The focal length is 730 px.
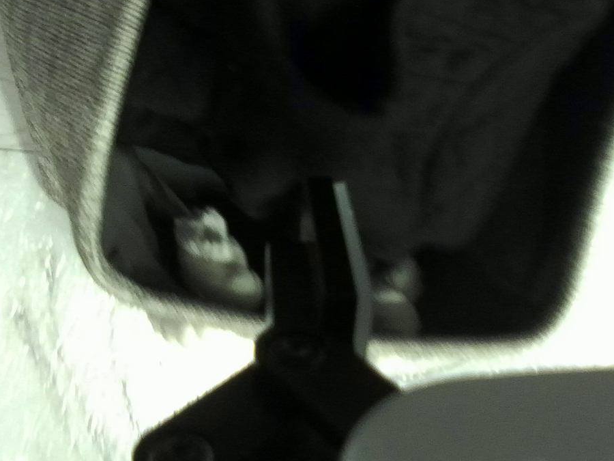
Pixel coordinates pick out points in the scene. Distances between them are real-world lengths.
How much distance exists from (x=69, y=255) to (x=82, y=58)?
135mm

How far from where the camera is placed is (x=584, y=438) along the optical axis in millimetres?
75

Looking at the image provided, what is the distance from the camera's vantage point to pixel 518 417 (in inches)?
3.01

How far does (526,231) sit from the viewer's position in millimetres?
300

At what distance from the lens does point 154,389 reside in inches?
14.09

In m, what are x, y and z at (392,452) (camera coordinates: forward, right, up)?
(0.074, 0.008, -0.022)

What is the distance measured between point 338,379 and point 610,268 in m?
0.420

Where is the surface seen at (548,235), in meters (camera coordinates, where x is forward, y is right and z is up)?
(0.296, 0.093, -0.002)

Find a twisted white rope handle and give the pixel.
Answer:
(217, 258)

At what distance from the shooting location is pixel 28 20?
0.230m

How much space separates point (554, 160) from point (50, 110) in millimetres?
190

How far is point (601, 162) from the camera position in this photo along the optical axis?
0.939 feet

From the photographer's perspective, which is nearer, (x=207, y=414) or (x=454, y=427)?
(x=454, y=427)

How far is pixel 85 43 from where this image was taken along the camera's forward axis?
0.674 ft

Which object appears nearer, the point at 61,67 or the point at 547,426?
the point at 547,426

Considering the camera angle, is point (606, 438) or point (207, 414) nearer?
point (606, 438)

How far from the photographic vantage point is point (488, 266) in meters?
0.308

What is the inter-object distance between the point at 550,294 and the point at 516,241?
0.024m
